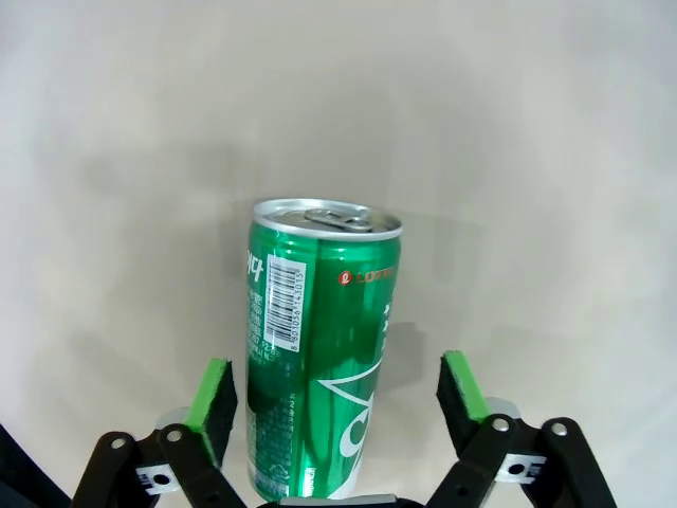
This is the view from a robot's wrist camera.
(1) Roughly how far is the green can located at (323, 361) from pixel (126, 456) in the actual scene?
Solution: Straight line: 6.5cm.
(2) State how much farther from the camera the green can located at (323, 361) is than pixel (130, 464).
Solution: The green can located at (323, 361) is 3.5cm farther back.
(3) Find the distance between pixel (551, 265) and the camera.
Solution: I'd say 15.6cm.
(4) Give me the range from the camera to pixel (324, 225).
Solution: 11.4cm or so.
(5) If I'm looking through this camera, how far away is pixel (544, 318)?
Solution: 16.4cm, roughly.
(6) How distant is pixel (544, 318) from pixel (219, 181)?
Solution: ~15.9cm
